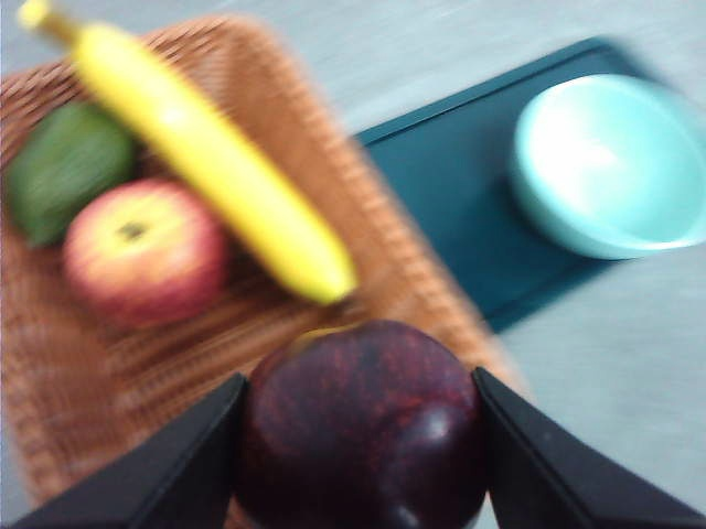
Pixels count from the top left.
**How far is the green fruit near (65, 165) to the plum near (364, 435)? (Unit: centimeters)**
It's about 23.5 centimeters.

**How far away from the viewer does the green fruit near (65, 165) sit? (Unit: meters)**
Roughly 0.252 meters.

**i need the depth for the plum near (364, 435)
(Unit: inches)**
Roughly 3.5 inches.

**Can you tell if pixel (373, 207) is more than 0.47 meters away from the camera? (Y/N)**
N

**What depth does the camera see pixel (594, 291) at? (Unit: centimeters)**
Looks like 32.8 centimeters.

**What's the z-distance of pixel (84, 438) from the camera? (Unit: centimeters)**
22.0 centimeters, roughly.

